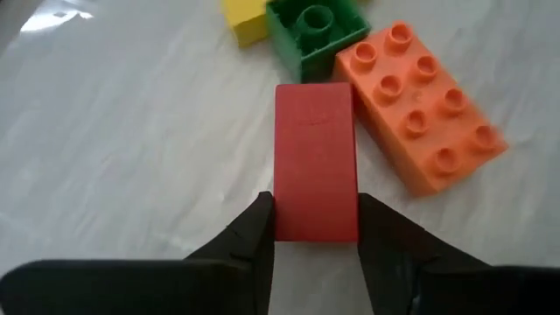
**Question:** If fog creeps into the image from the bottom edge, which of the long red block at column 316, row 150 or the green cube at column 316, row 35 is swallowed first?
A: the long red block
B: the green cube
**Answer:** A: the long red block

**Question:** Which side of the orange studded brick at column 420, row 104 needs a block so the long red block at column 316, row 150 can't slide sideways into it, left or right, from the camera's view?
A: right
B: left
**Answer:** B: left

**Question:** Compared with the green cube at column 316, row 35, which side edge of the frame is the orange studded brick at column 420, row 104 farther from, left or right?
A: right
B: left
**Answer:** B: left

